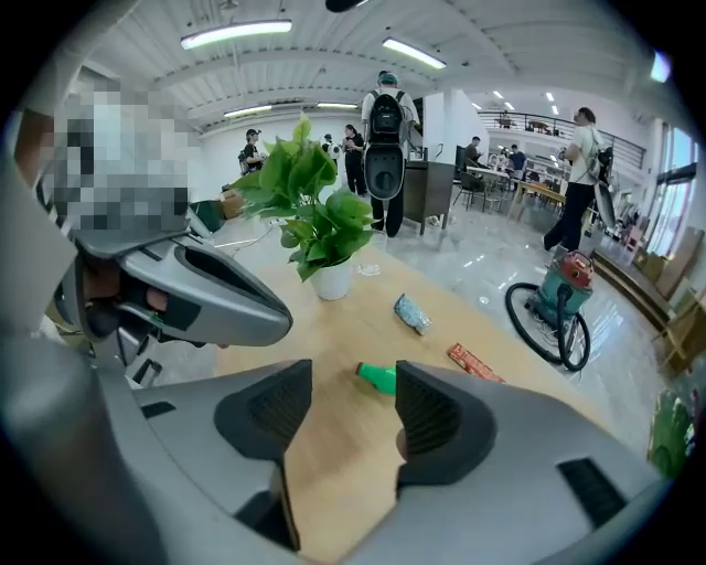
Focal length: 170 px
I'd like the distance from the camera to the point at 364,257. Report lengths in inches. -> 19.8in
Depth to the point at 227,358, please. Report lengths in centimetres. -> 25.8cm
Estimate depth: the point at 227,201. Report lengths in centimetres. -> 296.1cm
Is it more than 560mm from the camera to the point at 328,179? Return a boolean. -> false
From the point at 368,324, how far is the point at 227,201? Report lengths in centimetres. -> 425.8cm
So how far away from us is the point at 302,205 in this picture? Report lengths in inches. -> 10.1in
